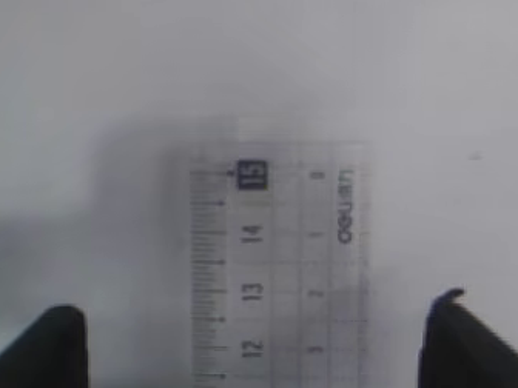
Estimate how much forward motion is left before the fingertips draw even with the ruler located at [278, 208]. (Unit: cm) Use a full sentence.
Answer: Projected onto the approach axis, the distance from the fingertips to the ruler located at [278, 208] comes to 2 cm.
As seen by the hand camera, should the hand move up or down to line up on the ruler located at [278, 208]? Use a full sentence.
Answer: Going by the hand-eye camera, the hand must shift toward the ruler located at [278, 208] up.
